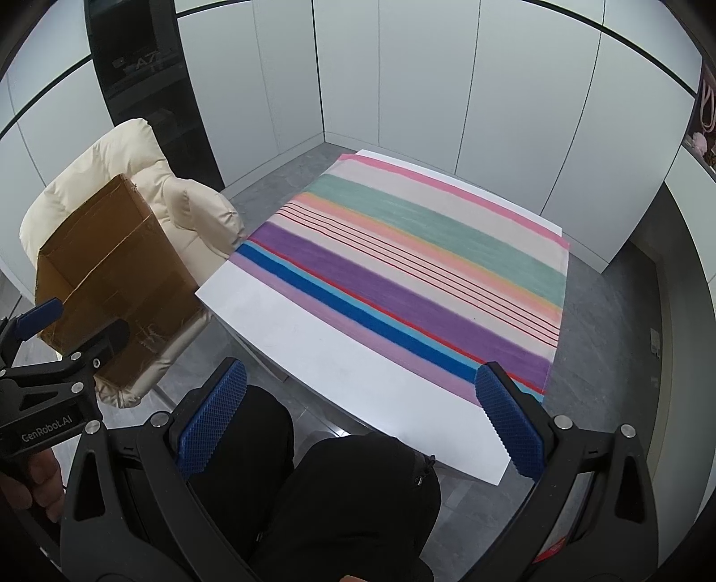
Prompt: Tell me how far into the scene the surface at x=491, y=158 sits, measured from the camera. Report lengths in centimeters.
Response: 104.6 cm.

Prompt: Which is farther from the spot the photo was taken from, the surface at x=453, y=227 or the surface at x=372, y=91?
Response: The surface at x=372, y=91.

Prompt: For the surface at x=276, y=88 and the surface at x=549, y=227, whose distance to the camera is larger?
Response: The surface at x=276, y=88.

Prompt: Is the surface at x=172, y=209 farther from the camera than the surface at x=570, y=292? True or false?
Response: False.

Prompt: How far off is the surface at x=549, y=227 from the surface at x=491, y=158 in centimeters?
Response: 72.2 cm.

